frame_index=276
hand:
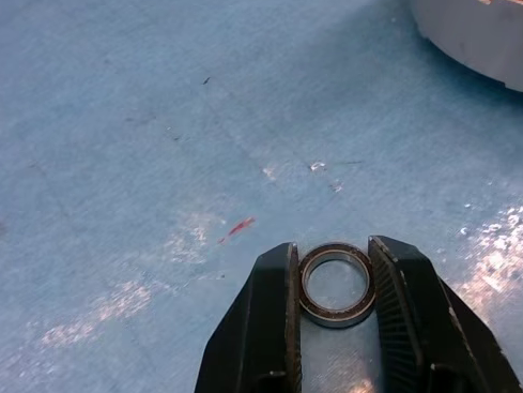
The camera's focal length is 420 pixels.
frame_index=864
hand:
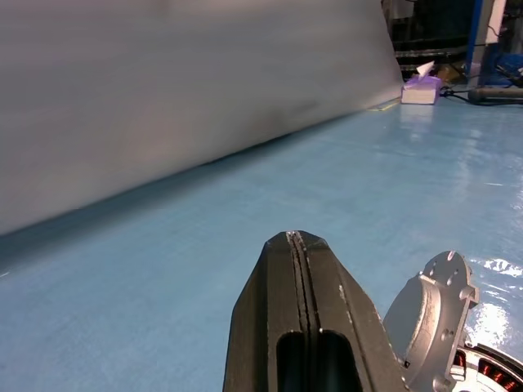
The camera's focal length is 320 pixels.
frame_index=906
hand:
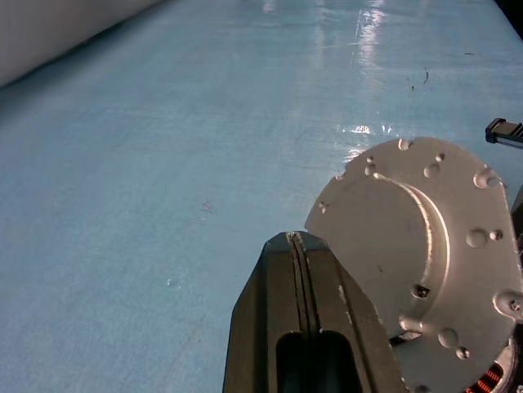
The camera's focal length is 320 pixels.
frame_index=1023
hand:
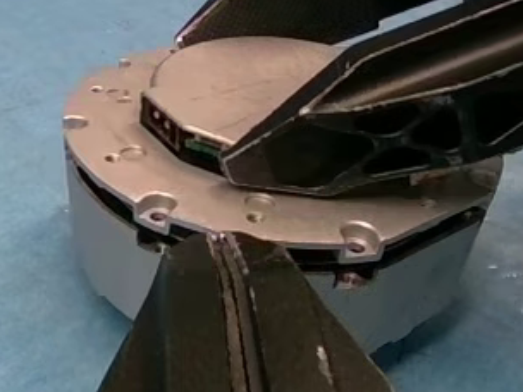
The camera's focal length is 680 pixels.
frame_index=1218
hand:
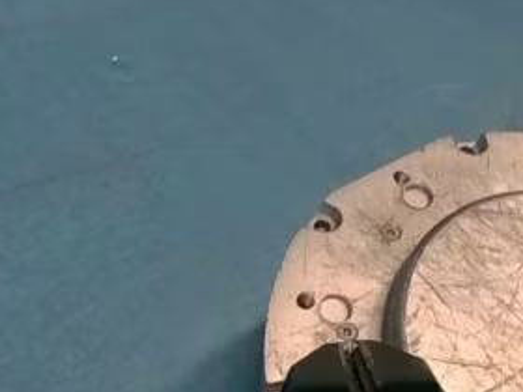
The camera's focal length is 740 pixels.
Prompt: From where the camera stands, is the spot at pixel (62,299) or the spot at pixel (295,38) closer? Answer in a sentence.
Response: It's the spot at pixel (62,299).

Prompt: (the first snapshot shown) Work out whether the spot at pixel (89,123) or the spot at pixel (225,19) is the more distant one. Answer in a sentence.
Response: The spot at pixel (225,19) is the more distant one.

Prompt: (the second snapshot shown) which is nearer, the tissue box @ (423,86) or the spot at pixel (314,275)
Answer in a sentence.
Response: The spot at pixel (314,275) sits closer.

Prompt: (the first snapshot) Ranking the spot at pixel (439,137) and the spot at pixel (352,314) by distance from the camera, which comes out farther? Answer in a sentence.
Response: The spot at pixel (439,137) is the farther one.

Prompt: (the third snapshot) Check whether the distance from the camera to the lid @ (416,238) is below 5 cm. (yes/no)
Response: no

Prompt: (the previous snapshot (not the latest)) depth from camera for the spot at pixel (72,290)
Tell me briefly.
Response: Roughly 17.3 cm from the viewpoint.

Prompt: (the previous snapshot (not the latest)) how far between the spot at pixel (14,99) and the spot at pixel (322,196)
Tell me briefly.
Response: Approximately 15.5 cm.

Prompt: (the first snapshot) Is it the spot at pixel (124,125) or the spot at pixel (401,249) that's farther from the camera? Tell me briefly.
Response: The spot at pixel (124,125).

